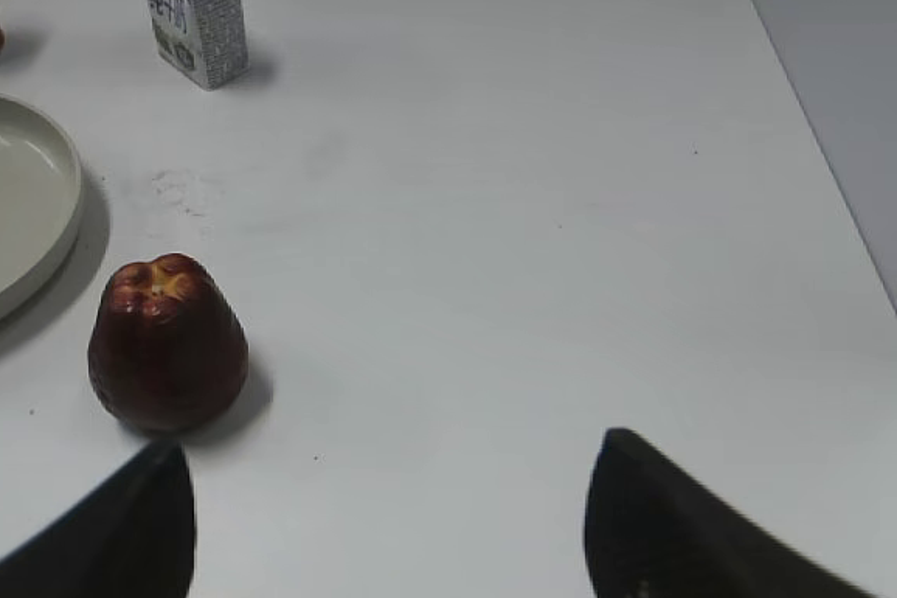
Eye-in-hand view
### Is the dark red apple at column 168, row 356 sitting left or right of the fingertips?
Left.

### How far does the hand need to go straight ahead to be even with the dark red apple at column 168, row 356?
Roughly 7.9 inches ahead of the tips.

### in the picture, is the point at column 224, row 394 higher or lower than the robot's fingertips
In the picture, the point at column 224, row 394 appears higher than the robot's fingertips.

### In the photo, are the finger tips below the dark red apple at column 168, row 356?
Yes.

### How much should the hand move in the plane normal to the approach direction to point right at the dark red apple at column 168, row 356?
It's 3.8 inches to the left and 2.8 inches down.

